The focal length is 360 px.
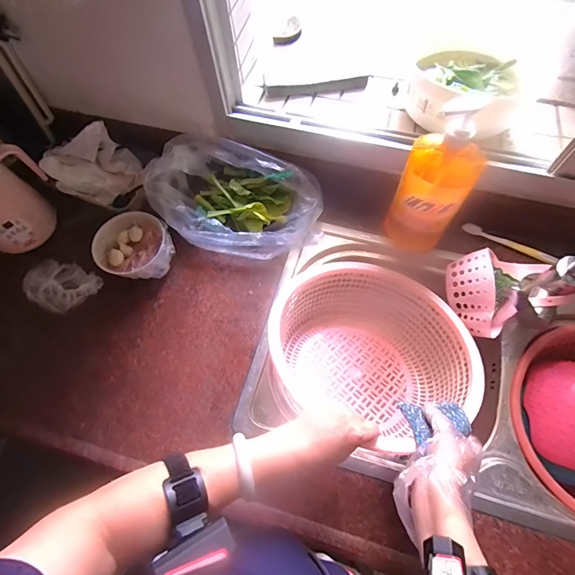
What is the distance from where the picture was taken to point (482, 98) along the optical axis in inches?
16.80

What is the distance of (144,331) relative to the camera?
61.6 cm

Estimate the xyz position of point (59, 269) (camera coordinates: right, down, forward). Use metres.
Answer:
(-0.407, -0.033, 0.650)

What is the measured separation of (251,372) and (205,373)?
0.08 meters

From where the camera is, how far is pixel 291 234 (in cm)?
63.5

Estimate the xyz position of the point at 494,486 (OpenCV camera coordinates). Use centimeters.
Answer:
(29.0, 27.8, 50.9)

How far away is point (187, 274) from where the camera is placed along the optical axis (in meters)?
0.66

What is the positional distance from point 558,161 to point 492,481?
48.1 centimetres

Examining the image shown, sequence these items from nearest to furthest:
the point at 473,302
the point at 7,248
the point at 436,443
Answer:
the point at 436,443, the point at 473,302, the point at 7,248

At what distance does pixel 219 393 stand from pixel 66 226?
0.44 meters

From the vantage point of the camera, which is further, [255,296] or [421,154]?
[255,296]

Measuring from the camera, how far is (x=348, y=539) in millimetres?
485

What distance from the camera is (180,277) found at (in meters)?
0.66

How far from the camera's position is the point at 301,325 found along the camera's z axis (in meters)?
0.66

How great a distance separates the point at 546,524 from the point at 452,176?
49.3cm

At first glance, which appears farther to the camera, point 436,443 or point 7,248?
point 7,248

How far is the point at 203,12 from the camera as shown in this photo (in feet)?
1.58

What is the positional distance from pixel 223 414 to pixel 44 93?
66.3cm

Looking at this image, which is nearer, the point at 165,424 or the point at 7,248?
the point at 165,424

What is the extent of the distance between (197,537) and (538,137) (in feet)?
2.57

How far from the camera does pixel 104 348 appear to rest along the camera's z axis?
0.60m

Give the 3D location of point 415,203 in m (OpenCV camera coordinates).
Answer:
(0.202, -0.133, 0.573)

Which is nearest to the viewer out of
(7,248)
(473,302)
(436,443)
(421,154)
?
(436,443)
